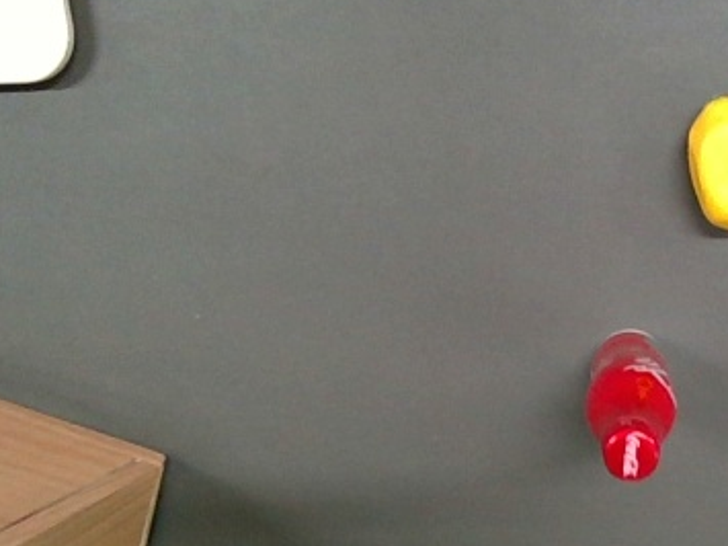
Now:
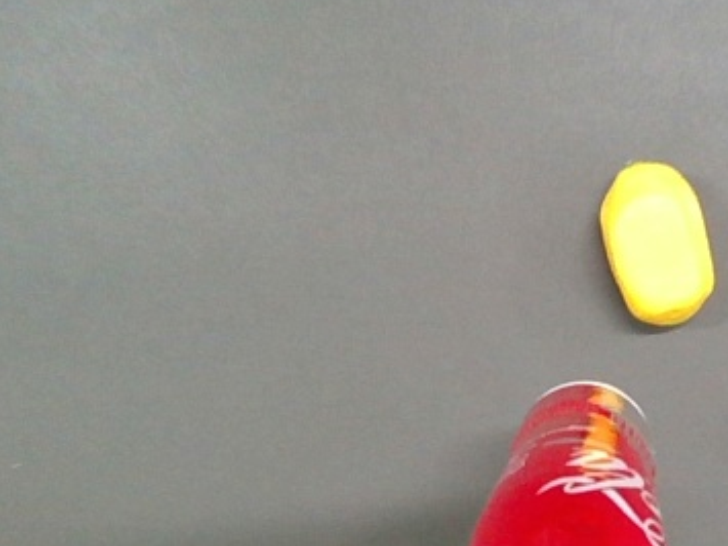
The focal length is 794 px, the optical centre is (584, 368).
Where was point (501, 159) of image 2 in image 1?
[609, 87]
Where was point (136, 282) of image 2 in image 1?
[305, 171]
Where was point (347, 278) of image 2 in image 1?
[477, 178]
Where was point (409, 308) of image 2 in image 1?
[525, 206]
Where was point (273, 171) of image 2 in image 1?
[424, 86]
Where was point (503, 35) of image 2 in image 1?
out of view
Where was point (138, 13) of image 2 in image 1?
out of view
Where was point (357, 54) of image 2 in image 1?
out of view
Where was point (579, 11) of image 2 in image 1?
out of view
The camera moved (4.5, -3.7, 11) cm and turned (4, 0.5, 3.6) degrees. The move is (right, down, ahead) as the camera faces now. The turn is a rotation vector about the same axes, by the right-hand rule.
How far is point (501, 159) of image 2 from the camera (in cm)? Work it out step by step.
Match in image 1: (609, 87)
Lens distortion: small
Corrected for the turn = (609, 87) rotated by (-4, -0.5, -3.6) degrees = (586, 147)
Disparity in x = 586 - 501 = 85 px
Pixels from centre = 586 - 584 = 2 px
Depth = (focal length × move right - pixels from centre × move ahead) / disparity = (794 × 4.5 - 2 × 11) / 85 = (3573 - 22) / 85 = 3551 / 85 = 41.8 cm
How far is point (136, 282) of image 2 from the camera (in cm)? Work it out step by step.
Match in image 1: (305, 171)
Lens distortion: small
Corrected for the turn = (305, 171) rotated by (-4, -0.5, -3.6) degrees = (291, 246)
Disparity in x = 291 - 136 = 155 px
Pixels from centre = 291 - 584 = -293 px
Depth = (focal length × move right - pixels from centre × move ahead) / disparity = (794 × 4.5 - (-293) × 11) / 155 = (3573 - (-3223)) / 155 = 6796 / 155 = 43.8 cm
